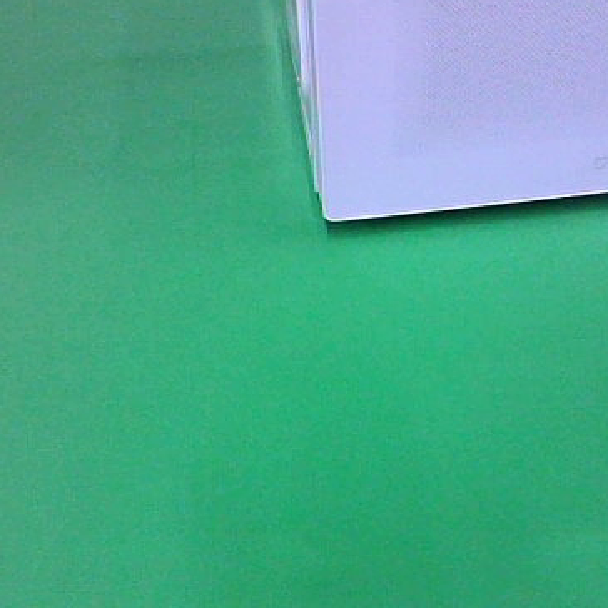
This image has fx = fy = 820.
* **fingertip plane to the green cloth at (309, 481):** 28cm
